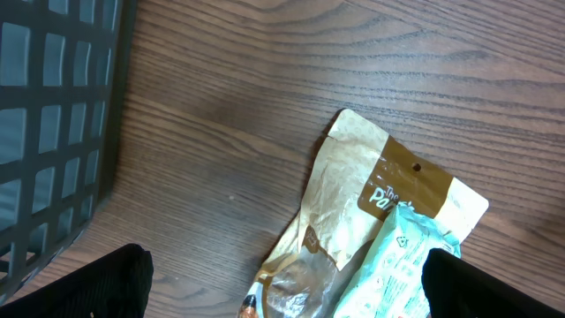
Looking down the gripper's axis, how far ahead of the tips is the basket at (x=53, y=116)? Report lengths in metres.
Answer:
About 0.076 m.
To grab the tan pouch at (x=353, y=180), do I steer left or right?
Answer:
Right.
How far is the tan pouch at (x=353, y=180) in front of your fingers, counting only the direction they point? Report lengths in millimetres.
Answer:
About 120 mm.
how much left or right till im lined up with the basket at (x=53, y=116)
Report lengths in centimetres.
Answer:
12.2 cm left.
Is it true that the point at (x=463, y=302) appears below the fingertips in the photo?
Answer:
Yes.
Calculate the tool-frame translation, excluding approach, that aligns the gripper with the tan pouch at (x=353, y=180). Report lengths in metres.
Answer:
0.054 m right, then 0.039 m down.
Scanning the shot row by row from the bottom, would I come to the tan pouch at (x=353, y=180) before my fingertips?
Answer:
No.
